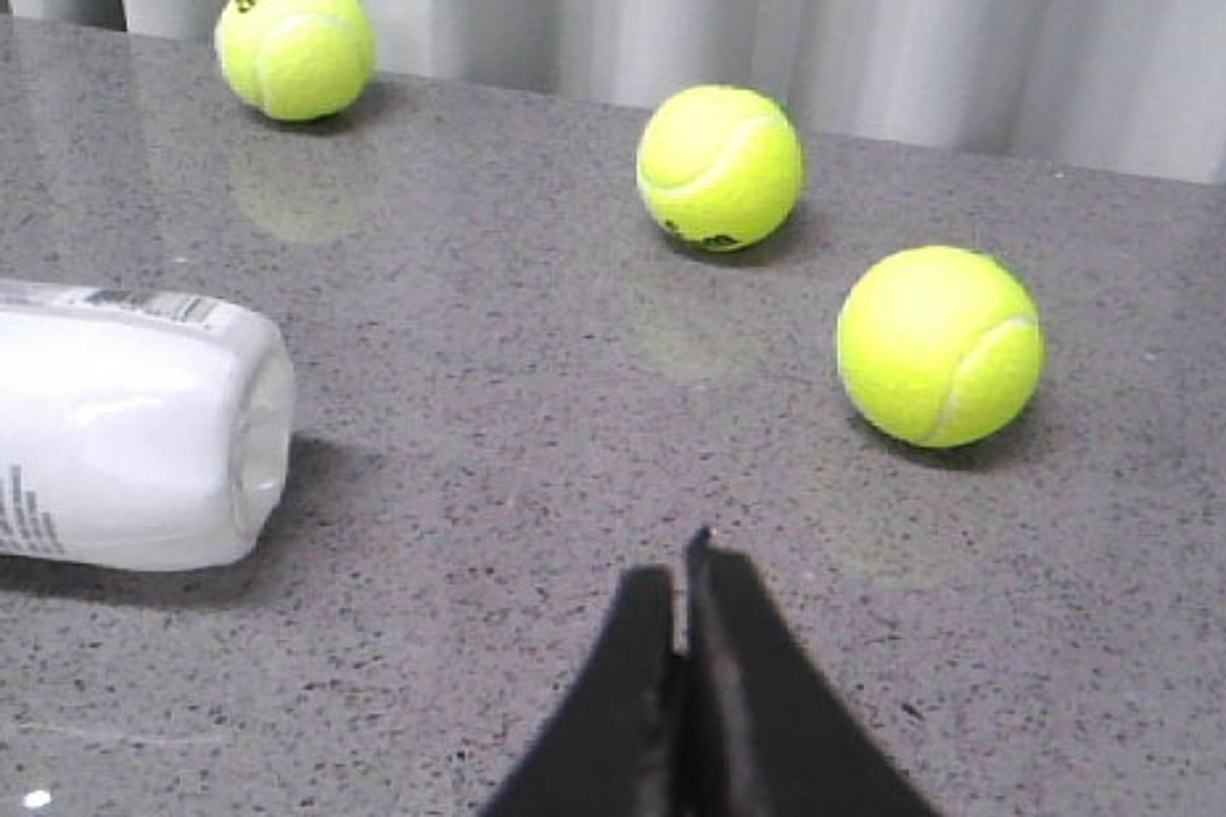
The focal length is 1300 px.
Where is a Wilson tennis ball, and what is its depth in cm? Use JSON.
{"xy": [717, 146], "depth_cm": 50.3}
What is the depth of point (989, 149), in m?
0.671
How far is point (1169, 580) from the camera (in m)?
0.394
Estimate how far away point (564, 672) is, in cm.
34.2
